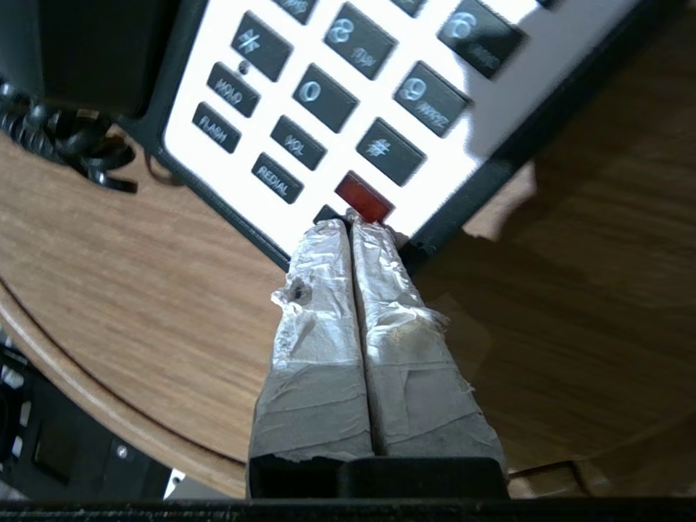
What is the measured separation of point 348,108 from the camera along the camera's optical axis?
0.111m

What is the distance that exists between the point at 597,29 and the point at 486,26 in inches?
0.77

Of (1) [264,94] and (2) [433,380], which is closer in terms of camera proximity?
(2) [433,380]

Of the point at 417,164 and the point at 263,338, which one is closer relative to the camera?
the point at 417,164

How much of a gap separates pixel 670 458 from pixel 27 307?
11.15 inches

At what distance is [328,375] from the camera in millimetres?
85

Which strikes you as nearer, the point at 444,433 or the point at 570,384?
the point at 444,433

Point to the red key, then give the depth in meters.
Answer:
(363, 198), 0.121 meters

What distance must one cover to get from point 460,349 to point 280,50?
111 millimetres

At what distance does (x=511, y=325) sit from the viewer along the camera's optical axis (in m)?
0.154

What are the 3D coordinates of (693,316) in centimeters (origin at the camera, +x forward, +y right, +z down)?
(13.6, 9.5, 1.5)

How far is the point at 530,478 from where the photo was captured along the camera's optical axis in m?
0.172

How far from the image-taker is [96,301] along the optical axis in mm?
213

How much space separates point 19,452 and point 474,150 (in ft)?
1.978

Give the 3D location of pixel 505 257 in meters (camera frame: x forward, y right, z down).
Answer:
(0.146, 0.047, -0.001)

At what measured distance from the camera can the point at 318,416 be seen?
0.258 ft

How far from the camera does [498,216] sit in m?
0.142

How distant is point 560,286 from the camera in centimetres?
14.4
